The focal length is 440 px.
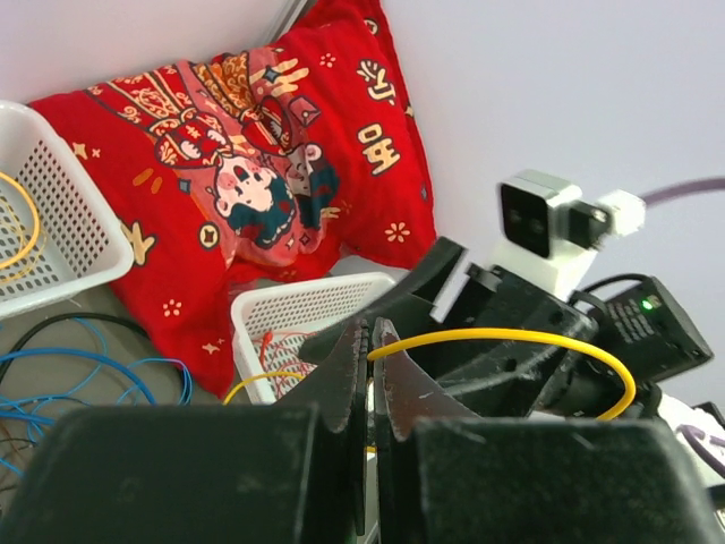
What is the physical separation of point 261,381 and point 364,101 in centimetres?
44.5

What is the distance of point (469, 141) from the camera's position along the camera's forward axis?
0.74 m

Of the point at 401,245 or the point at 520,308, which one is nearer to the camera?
the point at 520,308

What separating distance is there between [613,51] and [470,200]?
0.962 ft

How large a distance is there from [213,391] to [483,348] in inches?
18.15

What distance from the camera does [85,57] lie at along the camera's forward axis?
22.74 inches

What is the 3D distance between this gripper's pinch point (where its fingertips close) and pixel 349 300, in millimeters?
648

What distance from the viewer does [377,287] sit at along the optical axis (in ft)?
2.66

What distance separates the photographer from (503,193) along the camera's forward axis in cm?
26.0

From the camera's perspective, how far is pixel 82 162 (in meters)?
0.55

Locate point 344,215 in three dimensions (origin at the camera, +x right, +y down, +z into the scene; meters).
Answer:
(-0.041, -0.099, 0.775)

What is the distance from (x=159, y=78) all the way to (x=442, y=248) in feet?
1.86

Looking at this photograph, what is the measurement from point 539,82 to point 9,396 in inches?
30.78

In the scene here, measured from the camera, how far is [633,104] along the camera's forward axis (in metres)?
0.61

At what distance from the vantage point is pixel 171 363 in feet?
1.86

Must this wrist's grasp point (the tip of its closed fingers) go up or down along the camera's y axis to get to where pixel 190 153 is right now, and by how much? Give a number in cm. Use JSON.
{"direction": "up", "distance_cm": 17.9}

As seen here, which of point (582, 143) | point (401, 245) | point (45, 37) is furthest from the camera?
point (401, 245)

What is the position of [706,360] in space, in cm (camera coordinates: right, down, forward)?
(19.6, 5.1, 25.4)

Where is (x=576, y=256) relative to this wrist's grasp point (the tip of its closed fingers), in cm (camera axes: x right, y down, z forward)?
(11.4, -2.8, 9.5)

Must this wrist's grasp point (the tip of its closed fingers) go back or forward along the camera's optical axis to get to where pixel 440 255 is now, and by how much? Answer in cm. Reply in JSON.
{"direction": "forward", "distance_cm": 13.0}

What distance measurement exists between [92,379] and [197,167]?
29.4 cm

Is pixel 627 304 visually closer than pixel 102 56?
Yes

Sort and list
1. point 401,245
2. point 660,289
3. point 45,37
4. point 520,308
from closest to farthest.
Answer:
point 520,308, point 660,289, point 45,37, point 401,245

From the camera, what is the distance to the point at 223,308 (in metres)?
0.66

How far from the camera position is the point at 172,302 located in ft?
1.85

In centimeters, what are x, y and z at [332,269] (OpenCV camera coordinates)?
(-7.2, -0.7, 88.6)
